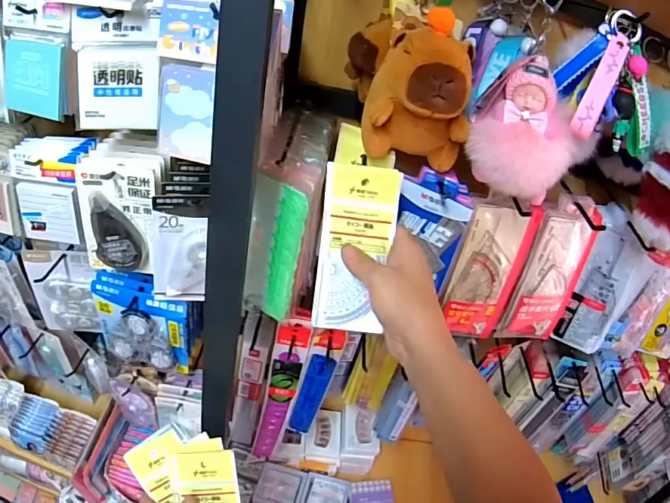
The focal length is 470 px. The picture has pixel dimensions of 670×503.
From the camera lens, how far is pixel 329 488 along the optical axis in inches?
34.48

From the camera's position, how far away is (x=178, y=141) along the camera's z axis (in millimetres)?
375

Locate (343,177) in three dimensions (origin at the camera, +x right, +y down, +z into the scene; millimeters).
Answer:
(8, -62, 393)

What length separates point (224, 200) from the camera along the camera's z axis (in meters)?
0.324

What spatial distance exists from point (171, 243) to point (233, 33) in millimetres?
262

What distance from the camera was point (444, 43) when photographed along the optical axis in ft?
1.109

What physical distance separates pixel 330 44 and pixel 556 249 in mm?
365

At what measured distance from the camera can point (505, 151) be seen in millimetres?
349

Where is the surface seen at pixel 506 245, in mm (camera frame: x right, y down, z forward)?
(191, -5, 490)

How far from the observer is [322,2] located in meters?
0.511

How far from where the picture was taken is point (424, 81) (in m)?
0.333

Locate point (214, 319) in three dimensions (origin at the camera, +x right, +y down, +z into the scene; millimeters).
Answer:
(-108, 62, 408)

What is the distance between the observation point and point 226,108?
0.929ft

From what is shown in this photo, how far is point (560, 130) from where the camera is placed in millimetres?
348

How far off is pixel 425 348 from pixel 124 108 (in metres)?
0.334

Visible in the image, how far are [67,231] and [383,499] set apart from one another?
2.465 feet

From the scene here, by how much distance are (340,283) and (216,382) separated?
0.180 meters
